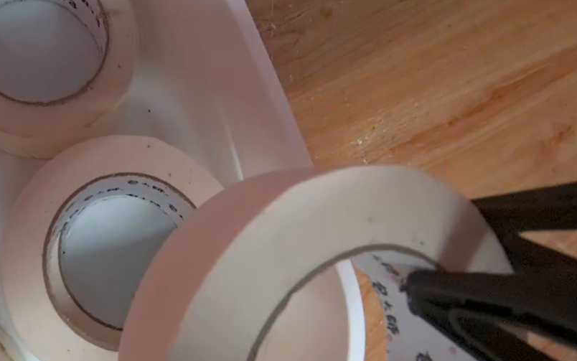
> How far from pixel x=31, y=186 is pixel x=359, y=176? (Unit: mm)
About 170 millimetres.
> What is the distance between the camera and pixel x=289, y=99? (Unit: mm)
About 364 millimetres.
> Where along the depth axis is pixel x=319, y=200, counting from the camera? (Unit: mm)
About 119 millimetres.
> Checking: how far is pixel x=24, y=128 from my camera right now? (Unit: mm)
About 239 millimetres.
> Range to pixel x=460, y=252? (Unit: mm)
About 141 millimetres.
